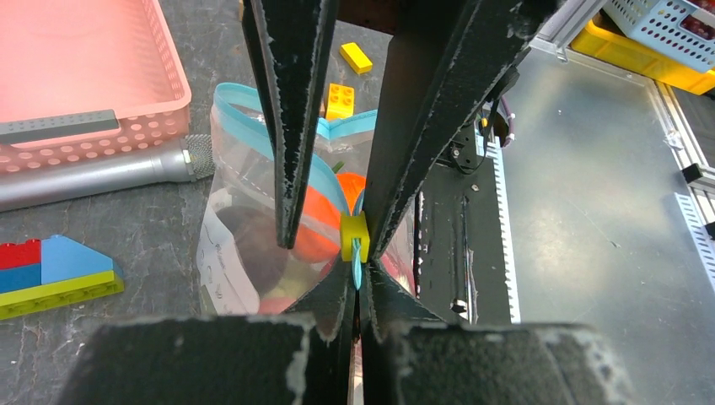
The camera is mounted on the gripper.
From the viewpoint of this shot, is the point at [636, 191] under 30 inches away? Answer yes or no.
yes
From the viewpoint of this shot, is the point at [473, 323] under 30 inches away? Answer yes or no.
yes
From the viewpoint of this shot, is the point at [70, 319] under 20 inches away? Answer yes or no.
yes
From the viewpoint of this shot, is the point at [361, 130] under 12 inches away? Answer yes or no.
yes
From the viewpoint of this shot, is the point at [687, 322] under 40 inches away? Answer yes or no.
yes
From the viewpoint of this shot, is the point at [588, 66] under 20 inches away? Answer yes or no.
no
